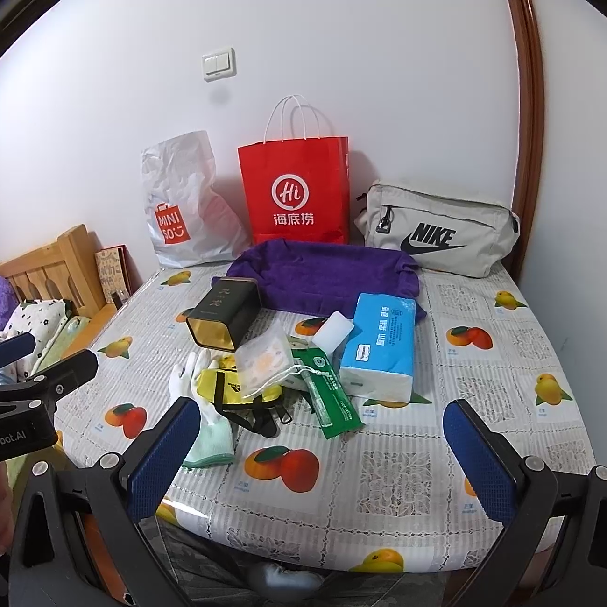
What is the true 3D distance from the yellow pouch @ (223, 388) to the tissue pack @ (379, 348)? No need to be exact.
About 20 cm.
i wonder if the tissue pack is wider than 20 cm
No.
